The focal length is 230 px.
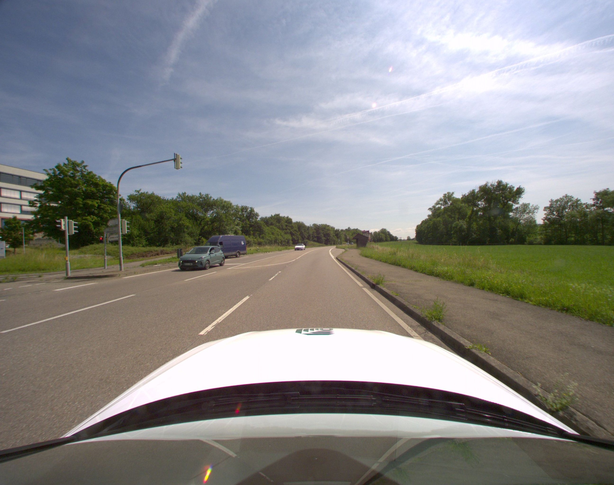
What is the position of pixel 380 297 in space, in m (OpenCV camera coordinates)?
(1.89, 1.52, 6.28)

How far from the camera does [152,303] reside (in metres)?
6.01

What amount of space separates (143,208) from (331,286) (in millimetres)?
41708

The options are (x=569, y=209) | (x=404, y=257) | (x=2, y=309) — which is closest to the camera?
(x=2, y=309)

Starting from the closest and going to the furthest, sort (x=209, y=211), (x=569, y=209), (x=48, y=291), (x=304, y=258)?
(x=48, y=291) → (x=304, y=258) → (x=209, y=211) → (x=569, y=209)

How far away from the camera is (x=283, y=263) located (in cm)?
1814

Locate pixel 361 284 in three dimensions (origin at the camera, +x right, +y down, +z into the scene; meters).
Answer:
(1.82, 1.54, 8.29)

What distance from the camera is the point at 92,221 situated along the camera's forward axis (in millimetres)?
30135

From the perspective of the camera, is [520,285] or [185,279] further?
[185,279]

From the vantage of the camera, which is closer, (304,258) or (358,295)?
(358,295)

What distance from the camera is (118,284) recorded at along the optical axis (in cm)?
955

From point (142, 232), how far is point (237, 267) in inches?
1169

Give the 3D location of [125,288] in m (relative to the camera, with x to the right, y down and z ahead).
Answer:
(-6.80, 1.72, 8.43)

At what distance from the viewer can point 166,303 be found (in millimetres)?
6129

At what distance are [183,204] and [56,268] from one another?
2632 centimetres

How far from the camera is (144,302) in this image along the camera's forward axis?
6.18 m

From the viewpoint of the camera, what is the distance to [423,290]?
6122 millimetres

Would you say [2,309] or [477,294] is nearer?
[477,294]

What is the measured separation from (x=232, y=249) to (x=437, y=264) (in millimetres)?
23158

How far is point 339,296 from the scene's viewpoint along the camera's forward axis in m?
6.47

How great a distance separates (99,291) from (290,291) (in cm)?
662

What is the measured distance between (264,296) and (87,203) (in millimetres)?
37148

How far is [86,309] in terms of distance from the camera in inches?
222
